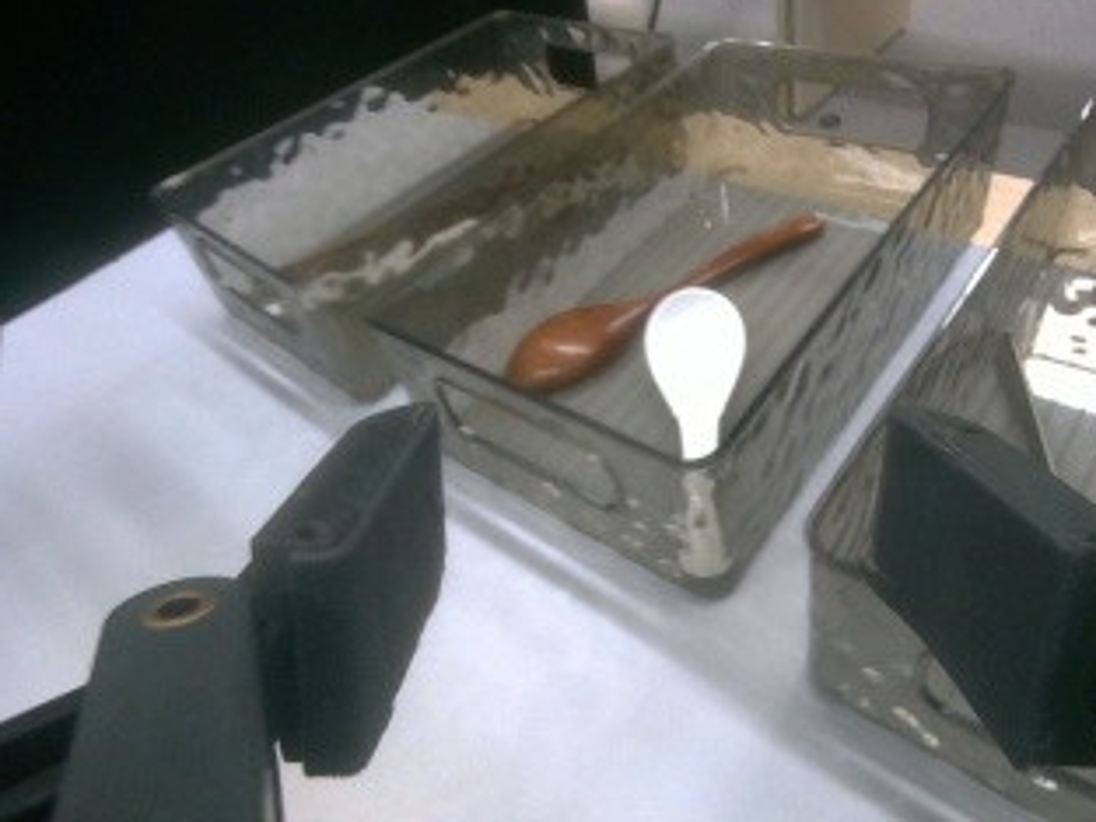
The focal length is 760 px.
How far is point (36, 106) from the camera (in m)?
0.613
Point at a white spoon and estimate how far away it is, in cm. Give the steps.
Pixel: (698, 330)
Opposite edges: (659, 384), (742, 357)
Span in pixels = √((742 - 659)² + (384 - 357)²) = 87 px
Actual span ≈ 3.7 cm
Depth = focal length · actual span / span in pixels = 760 · 3.7 / 87 = 32.3 cm
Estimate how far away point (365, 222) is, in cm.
48.6
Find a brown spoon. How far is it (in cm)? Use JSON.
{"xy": [579, 341], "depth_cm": 34.6}
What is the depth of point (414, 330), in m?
0.309
